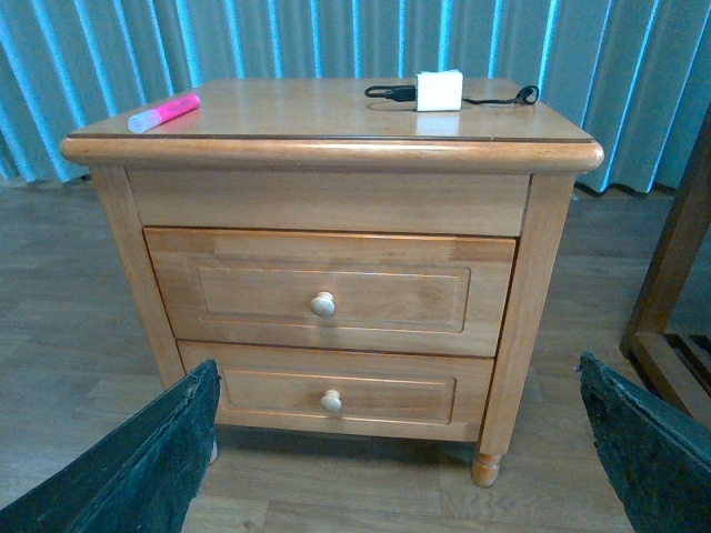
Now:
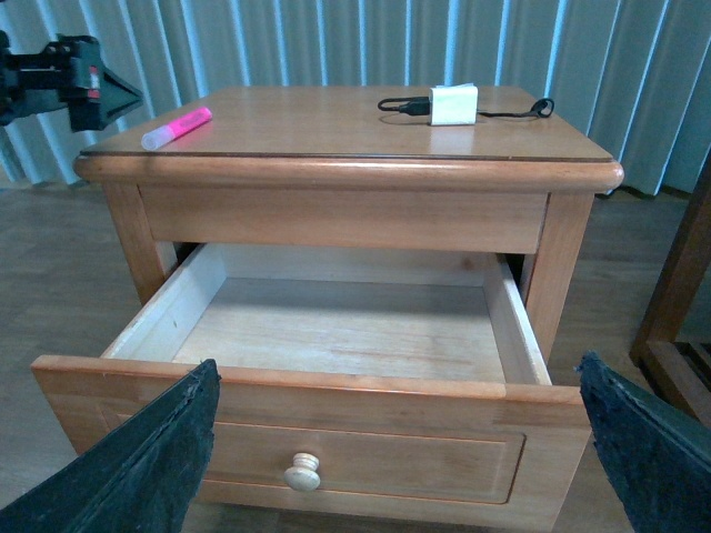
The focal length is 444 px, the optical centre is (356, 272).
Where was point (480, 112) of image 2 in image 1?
[466, 99]
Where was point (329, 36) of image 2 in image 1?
[323, 34]
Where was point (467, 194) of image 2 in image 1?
[450, 176]
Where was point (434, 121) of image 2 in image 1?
[420, 107]
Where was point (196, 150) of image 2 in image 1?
[182, 133]
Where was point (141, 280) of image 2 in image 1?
[130, 265]
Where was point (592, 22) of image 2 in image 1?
[584, 21]
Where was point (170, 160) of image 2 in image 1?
[156, 142]
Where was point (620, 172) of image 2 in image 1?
[600, 153]
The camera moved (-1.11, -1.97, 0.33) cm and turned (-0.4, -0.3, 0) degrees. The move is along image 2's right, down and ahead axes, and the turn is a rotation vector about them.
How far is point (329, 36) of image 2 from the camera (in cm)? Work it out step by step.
Match in image 1: (323, 34)
Lens distortion: small
Without the rotation = (323, 34) rotated by (0.4, 0.3, 0) degrees = (325, 30)
Shift in y = 30 − 36 = -6 px, too small to triangulate
Depth by eye ≈ 139.9 cm
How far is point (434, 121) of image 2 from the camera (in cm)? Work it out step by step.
Match in image 1: (420, 107)
Lens distortion: small
Without the rotation = (420, 107) rotated by (0.4, 0.3, 0) degrees = (423, 103)
Shift in y = 103 − 121 = -18 px
Pixels from centre = 103 − 272 = -169 px
Depth = (focal length × move down − pixels from centre × move ahead) / shift = (444 × (-1.97) − (-169) × 0.33) / (-18) = (-874.68 − (-55.77)) / (-18) = -818.91 / (-18) = 45.5 cm
